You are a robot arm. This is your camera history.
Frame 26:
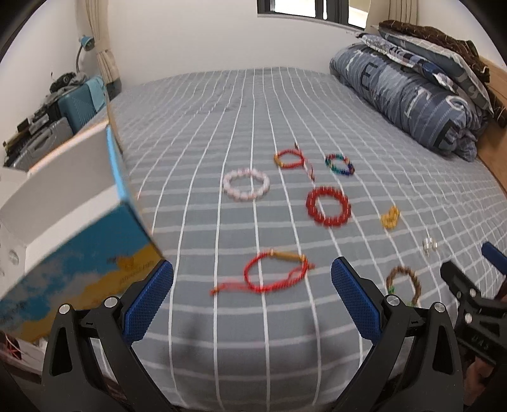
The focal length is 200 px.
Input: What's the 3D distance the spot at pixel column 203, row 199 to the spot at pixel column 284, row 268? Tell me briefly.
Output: Approximately 6.2 inches.
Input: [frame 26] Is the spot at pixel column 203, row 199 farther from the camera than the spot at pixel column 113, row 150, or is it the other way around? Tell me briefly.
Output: The spot at pixel column 203, row 199, it's more distant.
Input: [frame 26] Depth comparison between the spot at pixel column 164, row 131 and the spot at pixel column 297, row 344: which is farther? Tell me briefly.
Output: The spot at pixel column 164, row 131 sits farther back.
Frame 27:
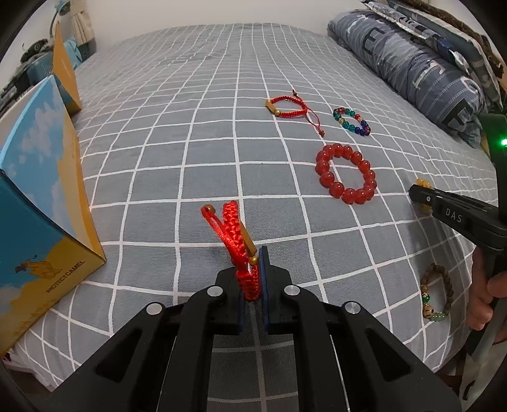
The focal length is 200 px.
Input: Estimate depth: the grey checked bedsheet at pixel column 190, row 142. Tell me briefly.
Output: It's roughly 7.4 inches from the lens.
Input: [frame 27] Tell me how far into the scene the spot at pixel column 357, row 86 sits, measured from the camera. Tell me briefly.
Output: About 15.4 inches.
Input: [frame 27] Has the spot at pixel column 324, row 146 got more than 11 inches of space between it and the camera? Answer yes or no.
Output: no
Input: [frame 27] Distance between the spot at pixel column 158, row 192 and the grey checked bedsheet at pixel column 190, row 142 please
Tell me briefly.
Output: It's about 2.6 inches.
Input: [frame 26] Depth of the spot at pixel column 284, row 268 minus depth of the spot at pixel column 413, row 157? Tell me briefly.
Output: Around -6.8 inches, I think.
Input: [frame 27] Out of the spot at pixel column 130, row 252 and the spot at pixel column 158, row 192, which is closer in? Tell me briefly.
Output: The spot at pixel column 130, row 252 is nearer.
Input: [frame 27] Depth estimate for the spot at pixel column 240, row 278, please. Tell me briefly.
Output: 3.5 inches from the camera.
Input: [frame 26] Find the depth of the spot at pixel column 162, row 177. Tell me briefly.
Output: That's 13.1 inches.
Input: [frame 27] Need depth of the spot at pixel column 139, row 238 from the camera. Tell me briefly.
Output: Somewhere near 5.1 inches.
